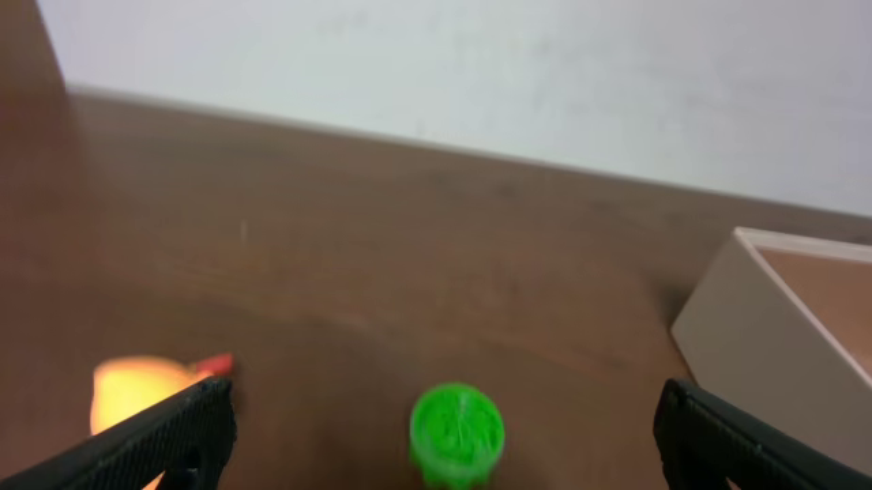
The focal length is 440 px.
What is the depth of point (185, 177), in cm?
45.0
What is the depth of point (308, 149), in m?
0.541
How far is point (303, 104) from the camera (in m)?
0.569
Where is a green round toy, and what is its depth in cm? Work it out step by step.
Location: (455, 428)
Endpoints: (410, 436), (504, 436)
Size in pixels = 504 - 410 = 94 px
True size ≈ 5.0 cm
Distance from the camera = focal length × true size / size in pixels = 440 × 5.0 / 94 = 23.4 cm
